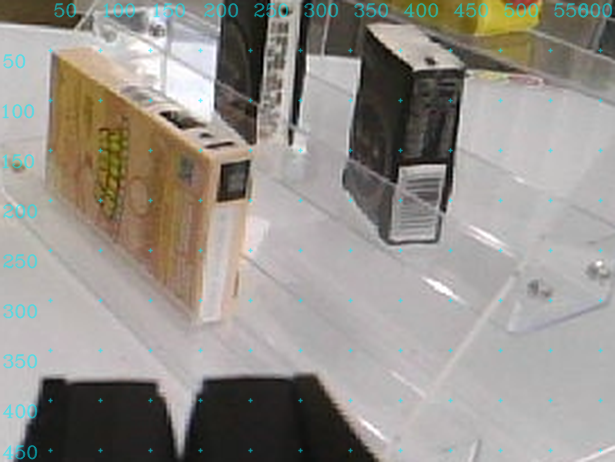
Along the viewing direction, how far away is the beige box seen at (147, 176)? 0.507m
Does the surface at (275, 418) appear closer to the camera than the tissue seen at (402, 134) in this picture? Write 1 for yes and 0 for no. 1
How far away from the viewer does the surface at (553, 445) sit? 0.477m
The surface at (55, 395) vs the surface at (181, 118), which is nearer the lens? The surface at (55, 395)
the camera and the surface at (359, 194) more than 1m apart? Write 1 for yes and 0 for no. 0
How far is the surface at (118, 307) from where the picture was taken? 0.513m
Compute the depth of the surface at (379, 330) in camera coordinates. 0.536m
